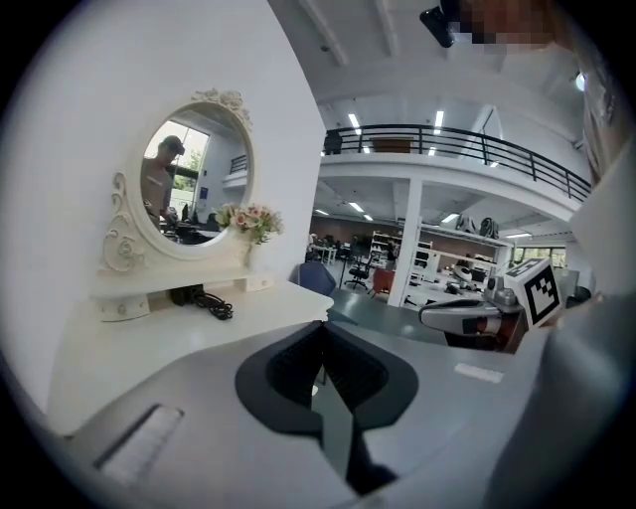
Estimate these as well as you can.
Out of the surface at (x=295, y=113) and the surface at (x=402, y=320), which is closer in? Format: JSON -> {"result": "surface at (x=295, y=113)"}
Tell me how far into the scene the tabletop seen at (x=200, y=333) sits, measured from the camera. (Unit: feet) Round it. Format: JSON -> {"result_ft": 1}
